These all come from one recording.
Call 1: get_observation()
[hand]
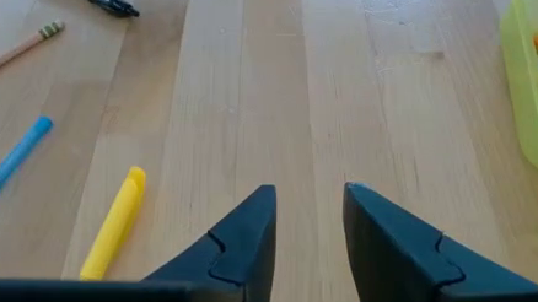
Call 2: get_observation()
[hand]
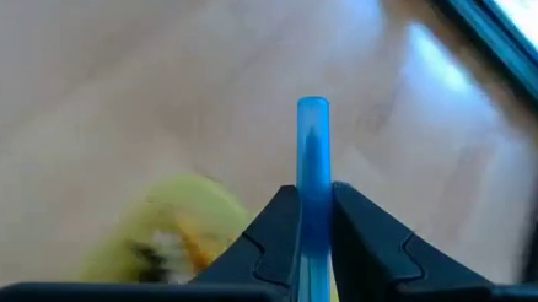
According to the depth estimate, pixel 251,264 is 2.5 inches from the camera.
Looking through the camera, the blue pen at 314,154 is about 3.8 inches away.
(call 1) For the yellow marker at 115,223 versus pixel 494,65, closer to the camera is the yellow marker at 115,223.
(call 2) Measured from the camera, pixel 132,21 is 9.6 inches away.
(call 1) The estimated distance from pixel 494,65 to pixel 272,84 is 6.0 inches.
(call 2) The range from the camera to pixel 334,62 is 12.4 inches.
